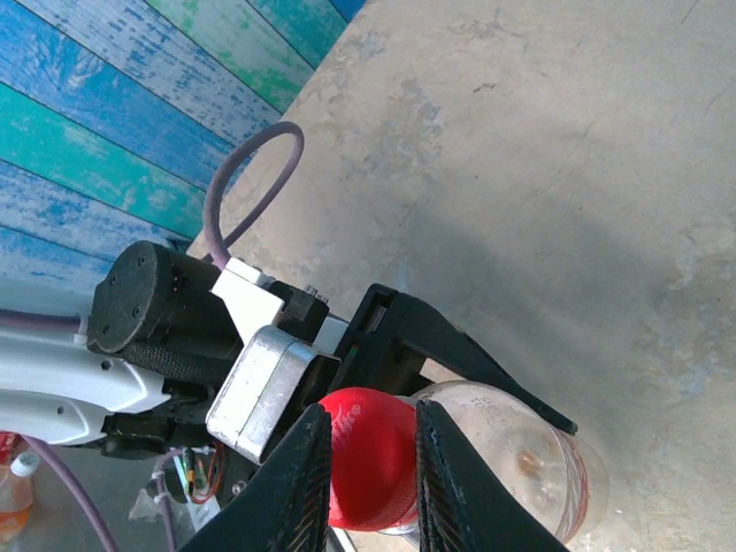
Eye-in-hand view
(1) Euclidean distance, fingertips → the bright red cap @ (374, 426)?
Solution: around 6 millimetres
